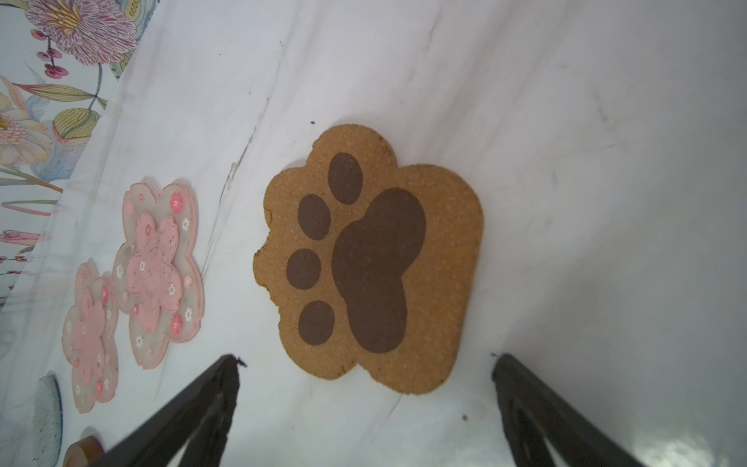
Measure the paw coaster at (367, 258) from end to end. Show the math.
Actual size: about 10.9 cm
Edge pixels: (340, 375), (388, 143)
Size in pixels = sqrt((388 - 340)^2 + (375 - 143)^2) = 237 px
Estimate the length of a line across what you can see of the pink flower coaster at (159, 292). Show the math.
Actual size: about 13.8 cm
Edge pixels: (149, 185), (163, 354)
Size in pixels = sqrt((163 - 149)^2 + (354 - 185)^2) = 170 px
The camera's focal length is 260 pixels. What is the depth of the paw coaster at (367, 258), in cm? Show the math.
Depth = focal length * actual size / size in pixels = 260 * 10.9 / 237 = 12.0 cm
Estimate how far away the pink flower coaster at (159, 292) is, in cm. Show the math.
Depth = focal length * actual size / size in pixels = 260 * 13.8 / 170 = 21.1 cm
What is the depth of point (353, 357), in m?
0.13
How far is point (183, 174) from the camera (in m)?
0.22
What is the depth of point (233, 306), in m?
0.18
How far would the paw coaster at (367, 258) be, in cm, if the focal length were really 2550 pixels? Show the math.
Depth = focal length * actual size / size in pixels = 2550 * 10.9 / 237 = 117.3 cm
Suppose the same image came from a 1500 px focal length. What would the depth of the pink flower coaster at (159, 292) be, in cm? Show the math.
Depth = focal length * actual size / size in pixels = 1500 * 13.8 / 170 = 121.8 cm
